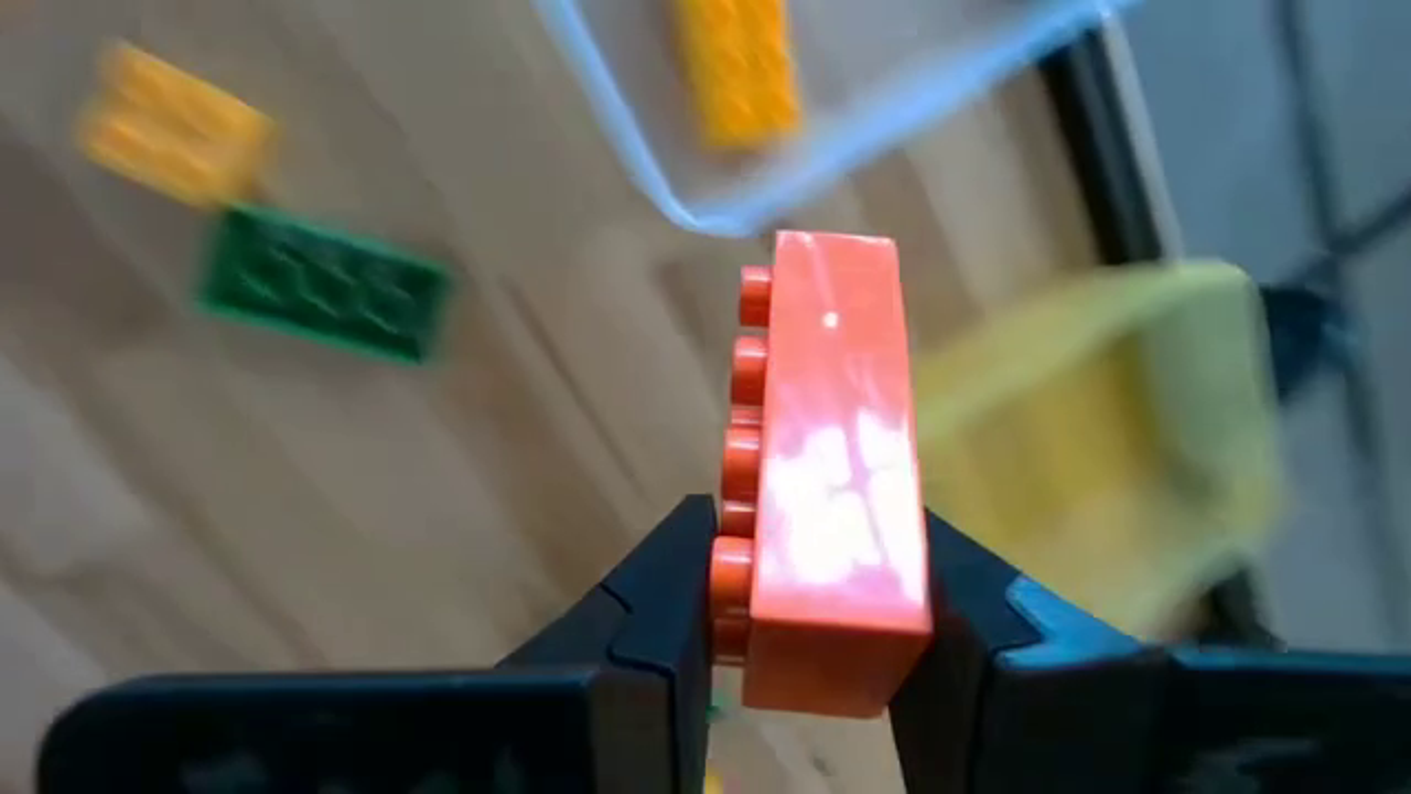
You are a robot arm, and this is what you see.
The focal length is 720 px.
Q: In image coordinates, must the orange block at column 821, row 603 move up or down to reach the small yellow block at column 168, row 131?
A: up
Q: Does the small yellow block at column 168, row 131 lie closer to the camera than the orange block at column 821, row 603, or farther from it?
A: farther
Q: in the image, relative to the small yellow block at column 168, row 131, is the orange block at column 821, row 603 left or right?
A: right
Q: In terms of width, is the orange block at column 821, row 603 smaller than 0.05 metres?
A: yes
